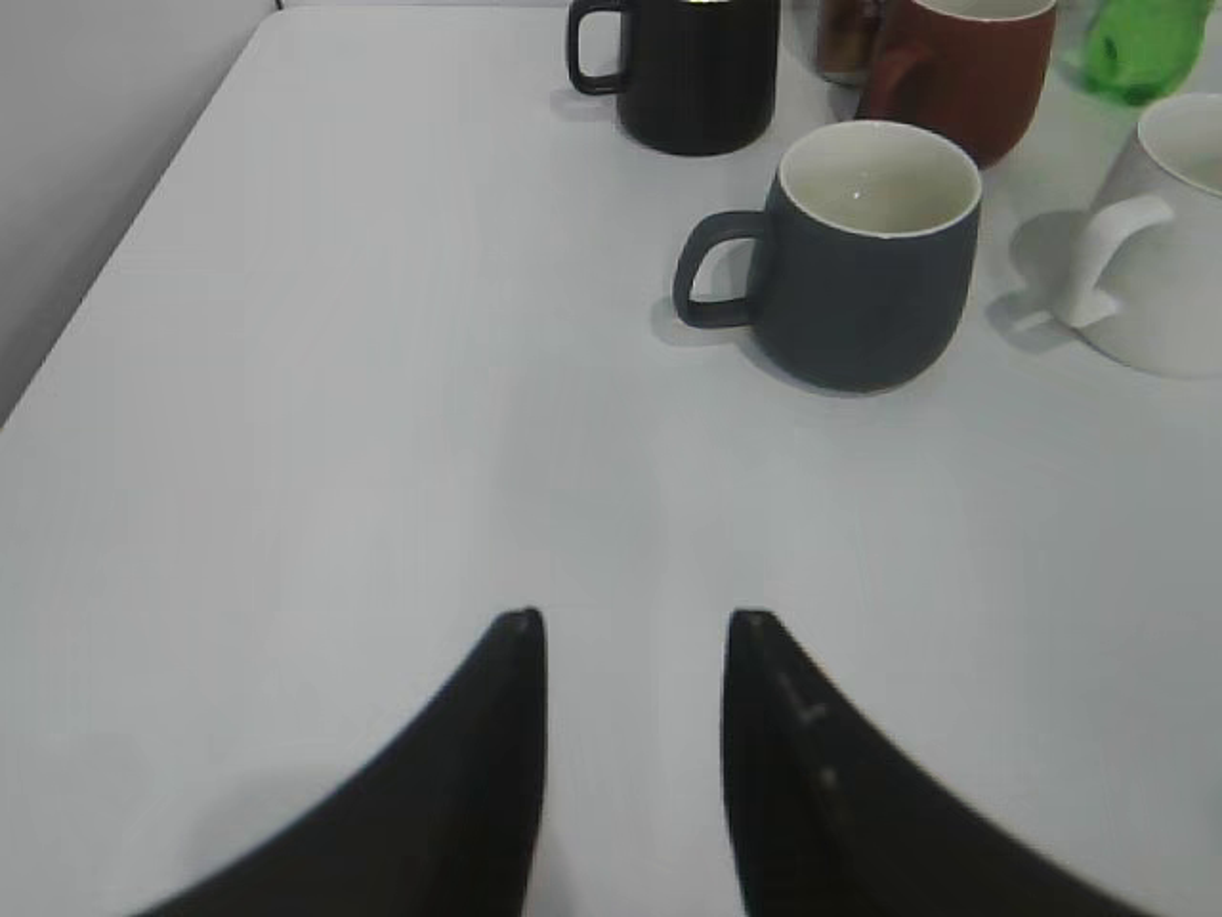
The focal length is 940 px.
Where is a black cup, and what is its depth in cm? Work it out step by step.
Location: (694, 85)
Endpoints: (569, 77), (774, 77)
Size in pixels = 774 − 569 = 205 px
Real size ≈ 11.0 cm
Distance from the camera = focal length × real size ÷ size in pixels = 940 × 11.0 ÷ 205 = 50.4 cm
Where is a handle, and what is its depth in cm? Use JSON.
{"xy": [736, 224], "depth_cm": 37.1}
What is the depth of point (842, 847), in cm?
6.9
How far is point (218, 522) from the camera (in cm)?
34.9
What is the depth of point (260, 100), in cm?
56.1
